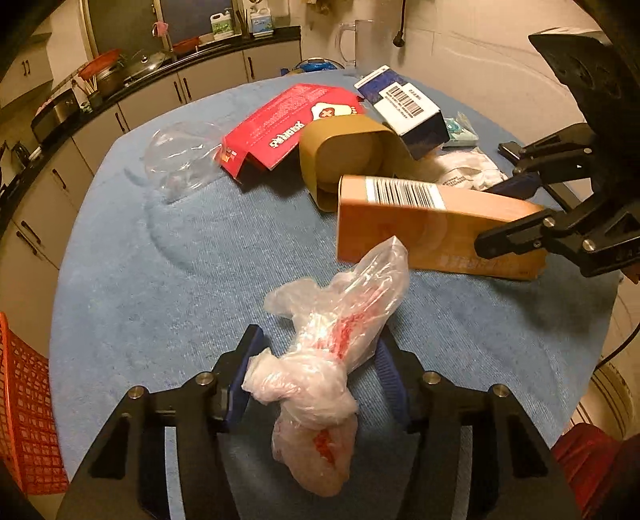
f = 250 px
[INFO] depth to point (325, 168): 15.3 centimeters
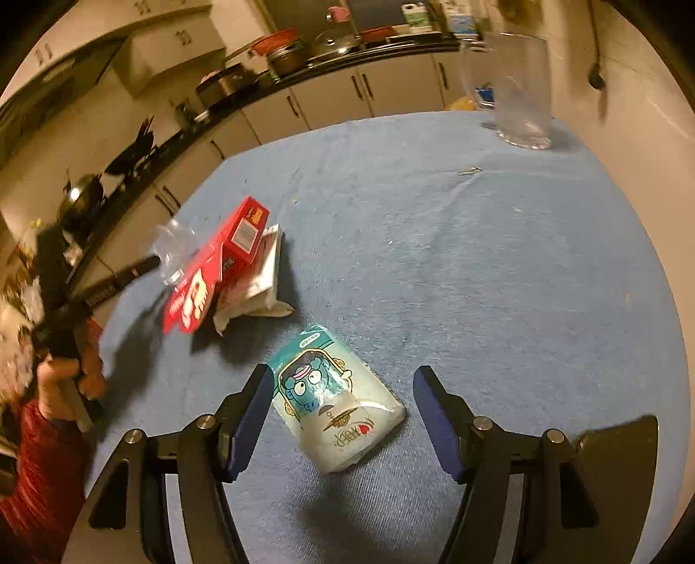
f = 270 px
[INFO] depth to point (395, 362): 15.4 centimeters
